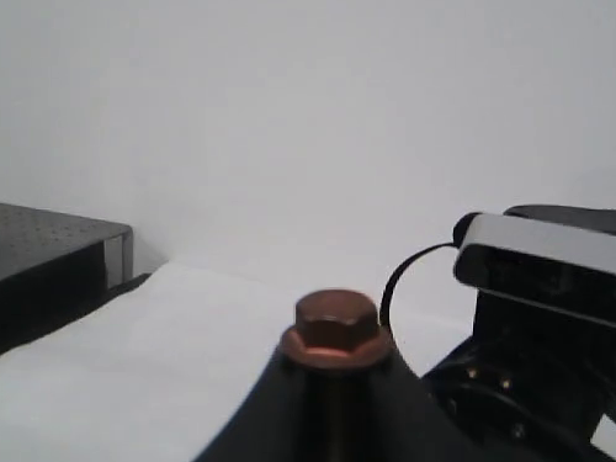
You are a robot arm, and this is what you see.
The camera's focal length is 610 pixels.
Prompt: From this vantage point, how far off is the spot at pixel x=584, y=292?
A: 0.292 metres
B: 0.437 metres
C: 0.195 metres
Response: C

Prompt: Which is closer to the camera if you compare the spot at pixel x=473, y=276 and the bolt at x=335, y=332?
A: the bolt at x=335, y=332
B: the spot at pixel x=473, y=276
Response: A

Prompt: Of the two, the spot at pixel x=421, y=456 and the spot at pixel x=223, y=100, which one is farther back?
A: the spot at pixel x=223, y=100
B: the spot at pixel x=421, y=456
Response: A

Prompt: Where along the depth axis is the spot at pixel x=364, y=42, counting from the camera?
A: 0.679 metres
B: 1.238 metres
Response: A

